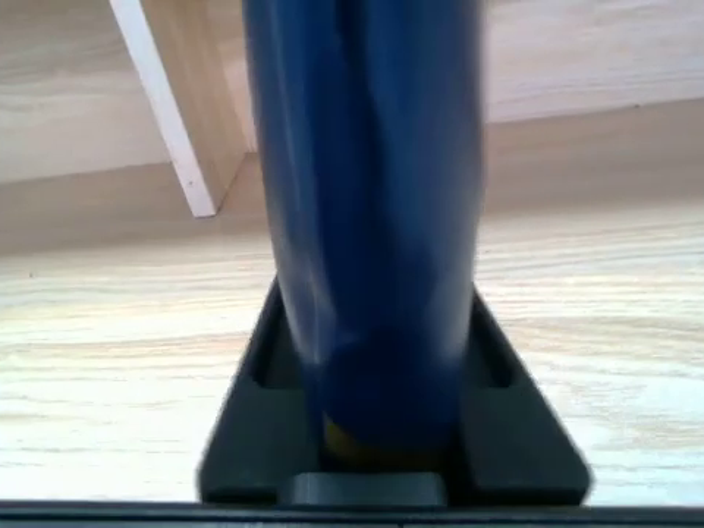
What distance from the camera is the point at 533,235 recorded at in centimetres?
26.6

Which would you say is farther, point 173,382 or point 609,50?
point 609,50

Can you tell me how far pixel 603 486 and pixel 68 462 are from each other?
214mm

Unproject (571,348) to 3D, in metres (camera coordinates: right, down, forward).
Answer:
(0.093, 0.036, 0.209)

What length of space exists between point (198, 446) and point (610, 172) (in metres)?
0.28

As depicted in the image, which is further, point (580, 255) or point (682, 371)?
point (580, 255)

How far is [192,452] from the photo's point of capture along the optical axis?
0.20m

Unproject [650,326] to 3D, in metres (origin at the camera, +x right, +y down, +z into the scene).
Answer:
(0.128, 0.027, 0.211)

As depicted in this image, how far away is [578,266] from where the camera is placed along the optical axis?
24.4 centimetres

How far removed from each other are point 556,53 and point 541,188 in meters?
0.11

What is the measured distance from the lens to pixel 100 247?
338mm

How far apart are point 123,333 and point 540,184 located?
262mm

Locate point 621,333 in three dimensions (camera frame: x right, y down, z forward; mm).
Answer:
(115, 30, 211)

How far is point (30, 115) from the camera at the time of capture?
0.41 metres

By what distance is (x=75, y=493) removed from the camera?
19.1cm

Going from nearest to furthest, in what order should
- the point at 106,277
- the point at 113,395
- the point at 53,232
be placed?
the point at 113,395 → the point at 106,277 → the point at 53,232

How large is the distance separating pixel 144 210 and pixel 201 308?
0.15 meters

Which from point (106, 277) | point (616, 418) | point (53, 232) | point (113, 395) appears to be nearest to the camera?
point (616, 418)

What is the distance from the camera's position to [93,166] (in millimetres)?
444

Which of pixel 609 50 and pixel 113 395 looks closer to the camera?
pixel 113 395

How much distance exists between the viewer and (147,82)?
28.2 centimetres

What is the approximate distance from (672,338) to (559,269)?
0.187 ft

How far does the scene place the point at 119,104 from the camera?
1.313 feet
